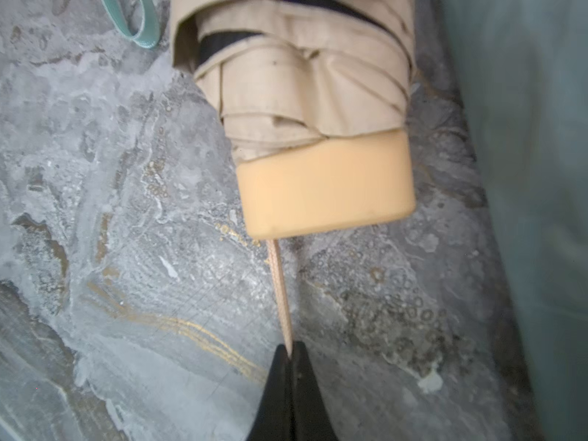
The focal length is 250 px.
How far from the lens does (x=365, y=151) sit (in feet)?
0.208

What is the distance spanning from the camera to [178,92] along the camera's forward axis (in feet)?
0.358

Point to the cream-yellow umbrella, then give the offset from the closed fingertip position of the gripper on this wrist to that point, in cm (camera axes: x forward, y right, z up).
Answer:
[297,76], offset (-3.5, 0.0, 8.3)

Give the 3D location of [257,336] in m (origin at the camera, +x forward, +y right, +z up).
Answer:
(0.103, -0.015, -0.045)

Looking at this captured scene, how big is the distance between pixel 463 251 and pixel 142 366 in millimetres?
144

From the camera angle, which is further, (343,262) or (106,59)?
(106,59)

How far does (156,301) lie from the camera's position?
0.114m

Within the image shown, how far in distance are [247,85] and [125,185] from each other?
0.089m

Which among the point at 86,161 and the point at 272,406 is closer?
the point at 272,406

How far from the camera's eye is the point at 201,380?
4.31 inches

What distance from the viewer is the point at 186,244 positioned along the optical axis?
11.0 centimetres

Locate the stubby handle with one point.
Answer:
(326, 183)

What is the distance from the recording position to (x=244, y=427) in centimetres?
10.5

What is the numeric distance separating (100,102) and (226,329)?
0.118m

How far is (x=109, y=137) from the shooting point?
0.387 ft

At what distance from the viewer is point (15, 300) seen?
0.134 meters

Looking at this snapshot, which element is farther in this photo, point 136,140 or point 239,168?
point 136,140

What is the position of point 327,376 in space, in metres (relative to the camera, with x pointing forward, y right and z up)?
(0.097, 0.013, -0.057)

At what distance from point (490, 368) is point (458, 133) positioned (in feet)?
0.251
